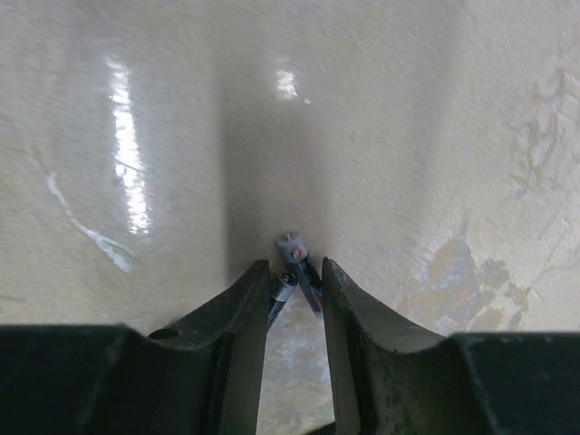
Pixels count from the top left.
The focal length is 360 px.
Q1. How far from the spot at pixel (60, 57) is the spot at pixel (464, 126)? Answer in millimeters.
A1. About 143mm apart.

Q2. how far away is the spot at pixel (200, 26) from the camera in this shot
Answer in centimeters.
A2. About 11.1cm.

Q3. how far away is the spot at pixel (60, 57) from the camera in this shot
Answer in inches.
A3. Estimated at 4.3in.

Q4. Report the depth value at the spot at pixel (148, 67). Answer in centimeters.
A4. About 11.3cm.

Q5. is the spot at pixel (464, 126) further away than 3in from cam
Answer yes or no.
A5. yes

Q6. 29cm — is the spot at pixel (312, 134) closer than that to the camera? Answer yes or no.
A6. yes

